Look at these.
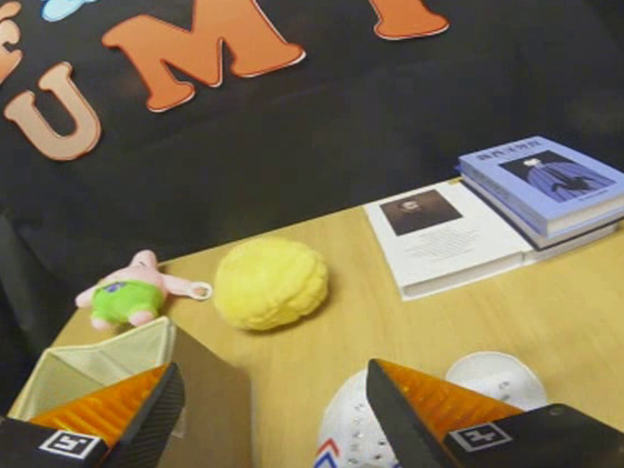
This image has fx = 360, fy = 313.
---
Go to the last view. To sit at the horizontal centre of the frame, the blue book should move left.
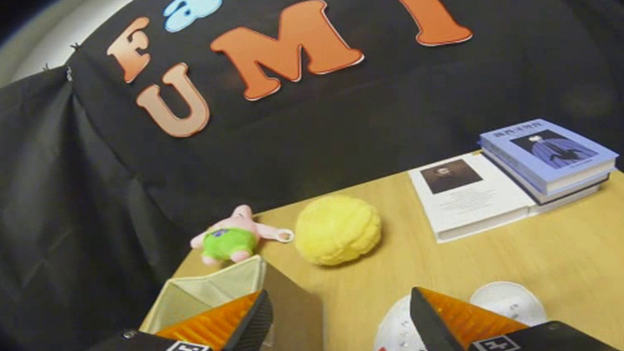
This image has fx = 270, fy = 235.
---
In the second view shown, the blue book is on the right.
